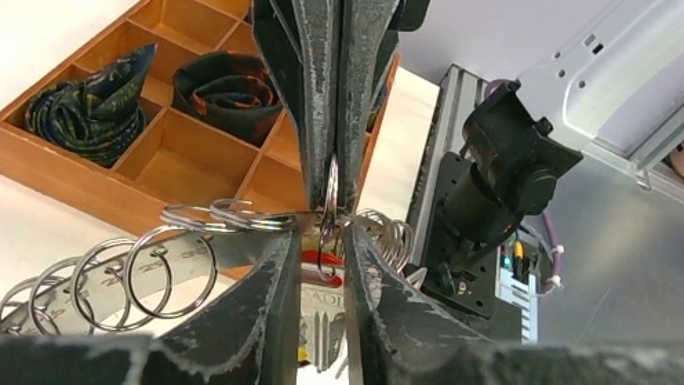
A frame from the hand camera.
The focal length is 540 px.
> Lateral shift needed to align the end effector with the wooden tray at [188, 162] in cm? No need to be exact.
I need to move sideways to line up with the wooden tray, and the move is 11 centimeters to the left.
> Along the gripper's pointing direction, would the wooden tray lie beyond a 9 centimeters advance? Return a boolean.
true
